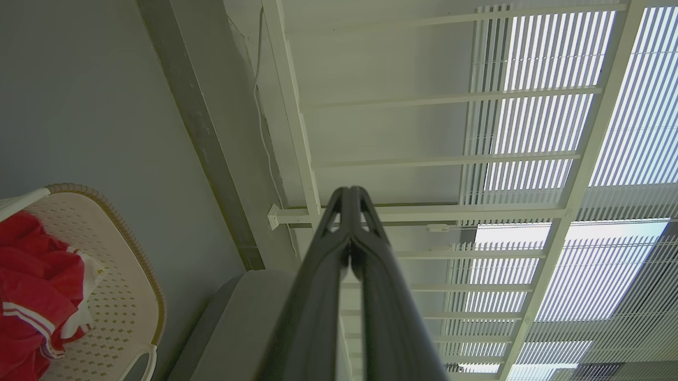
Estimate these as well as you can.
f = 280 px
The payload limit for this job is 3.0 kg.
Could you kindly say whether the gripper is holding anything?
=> The gripper's fingers are together and don't appear to be holding anything.
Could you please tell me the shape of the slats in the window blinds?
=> Long, thin and straight
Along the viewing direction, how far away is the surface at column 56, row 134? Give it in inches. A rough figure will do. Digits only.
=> 16
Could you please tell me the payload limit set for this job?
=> The payload limit is 3.0 kg.
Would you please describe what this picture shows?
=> A gripper points into a room with a pale metal frame, windows with slatted blinds, and a light plastic basket holding red and white fabric.
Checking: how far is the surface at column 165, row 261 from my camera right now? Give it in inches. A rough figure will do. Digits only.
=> 24
